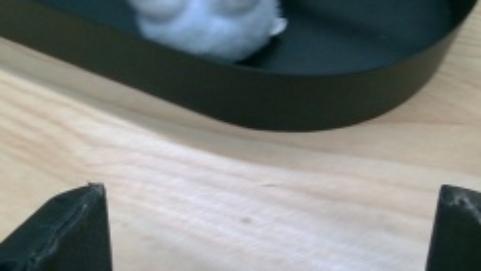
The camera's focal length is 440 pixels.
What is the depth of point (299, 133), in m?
0.164
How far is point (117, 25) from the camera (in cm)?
18.9
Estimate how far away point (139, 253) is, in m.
0.140
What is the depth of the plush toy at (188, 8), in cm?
16.0
